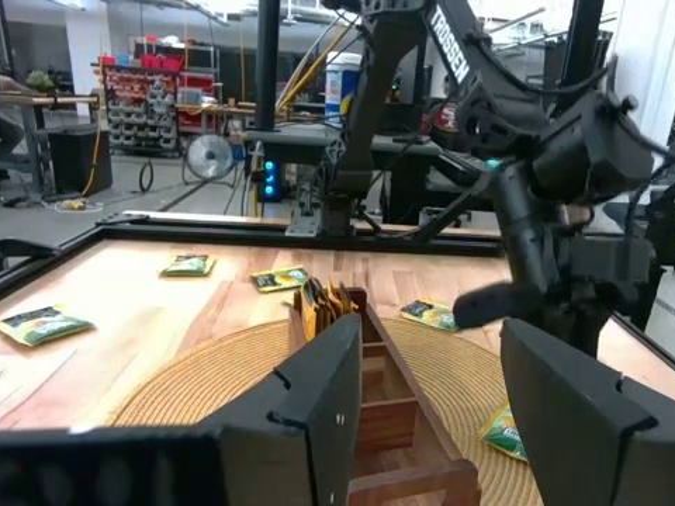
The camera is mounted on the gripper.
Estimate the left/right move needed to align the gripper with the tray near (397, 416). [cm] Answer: 1.0 to the left
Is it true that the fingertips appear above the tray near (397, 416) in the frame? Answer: yes
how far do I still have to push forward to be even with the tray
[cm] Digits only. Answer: 15.1
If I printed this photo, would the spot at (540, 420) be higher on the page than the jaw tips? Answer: no
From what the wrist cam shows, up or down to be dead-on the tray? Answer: down
